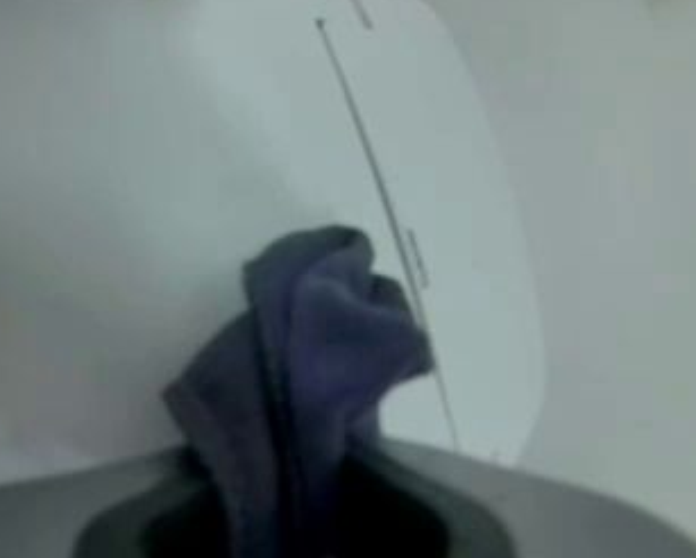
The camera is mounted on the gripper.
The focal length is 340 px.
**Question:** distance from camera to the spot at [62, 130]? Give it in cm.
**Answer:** about 7.0 centimeters

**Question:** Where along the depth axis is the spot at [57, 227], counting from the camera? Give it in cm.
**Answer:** about 6.9 centimeters

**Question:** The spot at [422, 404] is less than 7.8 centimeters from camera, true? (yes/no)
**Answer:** no

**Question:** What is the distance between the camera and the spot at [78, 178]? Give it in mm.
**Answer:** about 73 millimeters

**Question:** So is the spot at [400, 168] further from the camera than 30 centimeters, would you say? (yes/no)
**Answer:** no

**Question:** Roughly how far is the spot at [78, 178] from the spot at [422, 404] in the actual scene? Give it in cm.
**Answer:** about 17.6 centimeters

